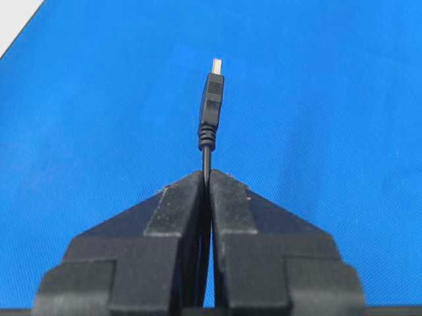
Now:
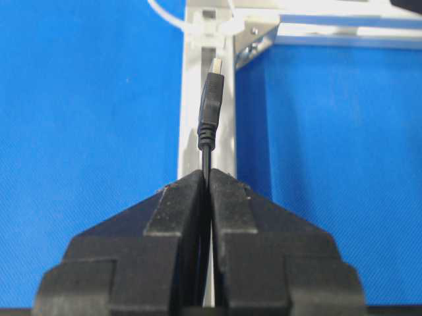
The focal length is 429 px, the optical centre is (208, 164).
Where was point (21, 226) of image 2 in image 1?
hidden
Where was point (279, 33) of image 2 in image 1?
out of view
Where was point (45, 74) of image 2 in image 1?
[315, 128]
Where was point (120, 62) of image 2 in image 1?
[389, 133]
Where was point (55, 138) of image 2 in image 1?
[325, 198]
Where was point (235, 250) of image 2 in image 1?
on the gripper
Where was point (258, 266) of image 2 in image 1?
on the gripper
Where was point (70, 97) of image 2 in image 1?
[339, 158]
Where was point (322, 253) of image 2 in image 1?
on the gripper
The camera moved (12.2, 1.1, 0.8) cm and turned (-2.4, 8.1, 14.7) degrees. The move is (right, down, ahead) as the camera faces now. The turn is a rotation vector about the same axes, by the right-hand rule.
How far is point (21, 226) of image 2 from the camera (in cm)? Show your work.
In image 1: hidden, so can't triangulate
Estimated depth ~ 22.4 cm
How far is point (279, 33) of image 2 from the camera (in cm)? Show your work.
In image 1: out of view, so can't triangulate
Estimated depth ~ 27.7 cm
